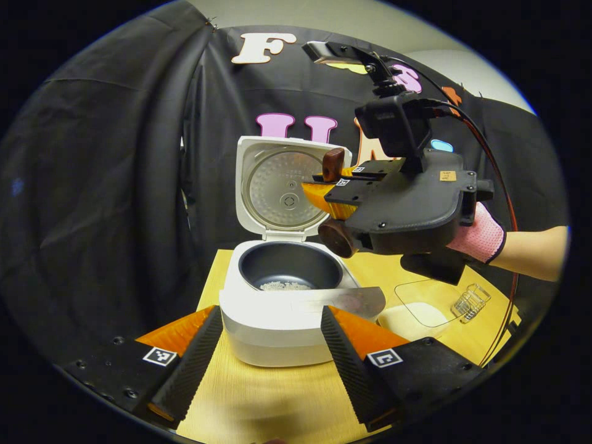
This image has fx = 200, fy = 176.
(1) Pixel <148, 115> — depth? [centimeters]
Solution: Depth: 37.8 cm.
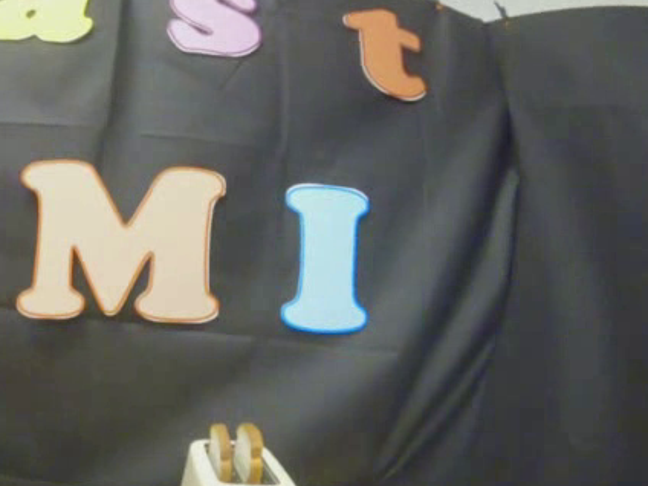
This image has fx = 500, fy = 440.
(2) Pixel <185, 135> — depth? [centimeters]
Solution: Depth: 87.4 cm.
